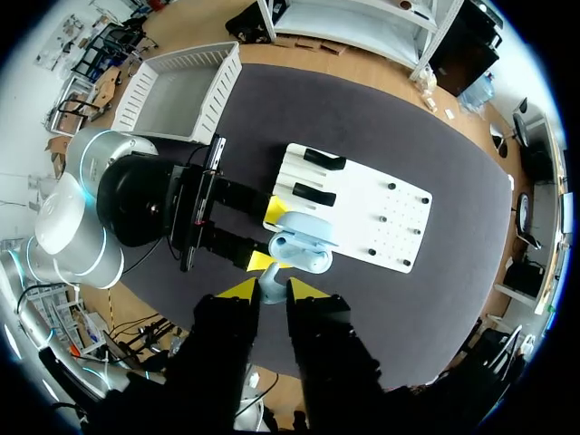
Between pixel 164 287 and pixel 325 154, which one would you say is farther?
pixel 164 287

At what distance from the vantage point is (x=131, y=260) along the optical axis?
0.404 meters

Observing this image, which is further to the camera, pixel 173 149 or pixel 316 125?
pixel 173 149

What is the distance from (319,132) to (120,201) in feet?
1.059

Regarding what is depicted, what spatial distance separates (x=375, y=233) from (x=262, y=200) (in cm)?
24.5

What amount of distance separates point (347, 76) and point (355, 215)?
1.210 m

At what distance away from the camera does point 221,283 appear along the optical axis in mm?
359

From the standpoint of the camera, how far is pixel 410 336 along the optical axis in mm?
290

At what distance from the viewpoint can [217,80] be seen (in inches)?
10.90

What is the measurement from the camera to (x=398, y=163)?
0.990 ft

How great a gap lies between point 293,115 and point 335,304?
341 mm

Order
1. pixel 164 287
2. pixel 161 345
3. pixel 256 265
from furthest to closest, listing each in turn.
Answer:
pixel 161 345
pixel 164 287
pixel 256 265

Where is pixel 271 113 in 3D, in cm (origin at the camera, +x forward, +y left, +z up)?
(34.0, 1.5, 19.1)

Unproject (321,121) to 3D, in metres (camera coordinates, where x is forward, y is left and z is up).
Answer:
(0.325, -0.079, 0.168)

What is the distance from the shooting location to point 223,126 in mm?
356

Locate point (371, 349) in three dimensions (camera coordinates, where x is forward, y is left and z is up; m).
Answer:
(0.308, -0.205, -0.307)

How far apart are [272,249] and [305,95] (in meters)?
0.324

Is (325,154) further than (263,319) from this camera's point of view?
No

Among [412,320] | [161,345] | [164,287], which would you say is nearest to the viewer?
[412,320]

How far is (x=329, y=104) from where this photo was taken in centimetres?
32.2

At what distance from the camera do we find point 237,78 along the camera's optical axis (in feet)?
1.157

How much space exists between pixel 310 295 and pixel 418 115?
0.425 m

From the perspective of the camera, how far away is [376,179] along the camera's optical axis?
303 millimetres
